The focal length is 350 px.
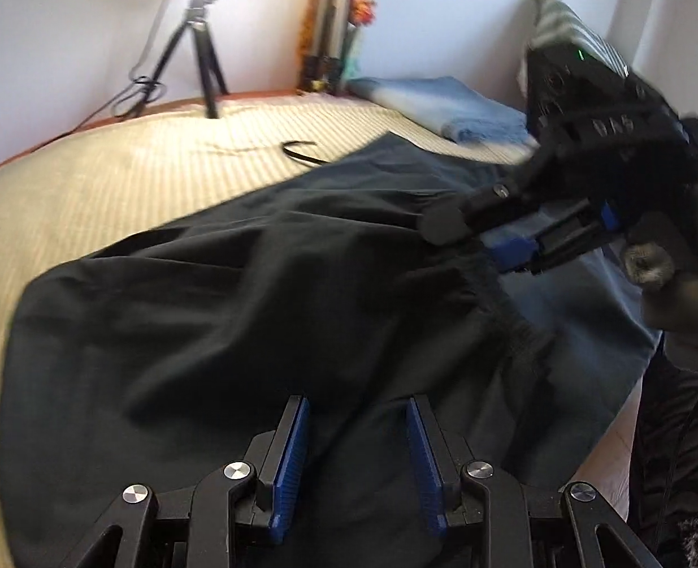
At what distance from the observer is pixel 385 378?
0.484 ft

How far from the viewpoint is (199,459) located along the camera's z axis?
0.114 meters

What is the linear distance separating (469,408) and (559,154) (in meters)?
0.115

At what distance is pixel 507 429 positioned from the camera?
141mm

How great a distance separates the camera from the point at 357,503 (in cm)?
11.3

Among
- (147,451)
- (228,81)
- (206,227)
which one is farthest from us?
(228,81)

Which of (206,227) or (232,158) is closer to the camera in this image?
(206,227)

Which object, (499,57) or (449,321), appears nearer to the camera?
(449,321)

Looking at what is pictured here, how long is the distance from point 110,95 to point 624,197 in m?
0.640

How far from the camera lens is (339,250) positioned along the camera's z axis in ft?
0.524

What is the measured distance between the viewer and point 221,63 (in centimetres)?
47.8

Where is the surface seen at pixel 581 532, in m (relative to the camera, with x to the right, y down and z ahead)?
(0.048, 0.050, 0.046)

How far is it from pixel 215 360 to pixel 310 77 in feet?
1.805

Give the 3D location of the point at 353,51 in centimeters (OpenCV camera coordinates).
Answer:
(0.4, -39.0, 49.3)

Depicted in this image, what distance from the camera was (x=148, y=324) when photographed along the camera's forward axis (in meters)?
0.145

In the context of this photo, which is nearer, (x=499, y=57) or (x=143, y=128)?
(x=143, y=128)

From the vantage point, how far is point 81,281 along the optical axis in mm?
151

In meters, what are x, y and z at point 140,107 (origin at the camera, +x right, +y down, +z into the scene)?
(-0.309, -0.268, 0.404)

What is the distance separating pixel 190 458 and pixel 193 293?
7.9 centimetres

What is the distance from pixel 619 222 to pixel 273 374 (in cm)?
16.7

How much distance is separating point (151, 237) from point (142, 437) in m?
0.125

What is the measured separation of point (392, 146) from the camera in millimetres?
326

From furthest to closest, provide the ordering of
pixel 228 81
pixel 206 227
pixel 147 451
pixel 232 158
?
1. pixel 228 81
2. pixel 232 158
3. pixel 206 227
4. pixel 147 451
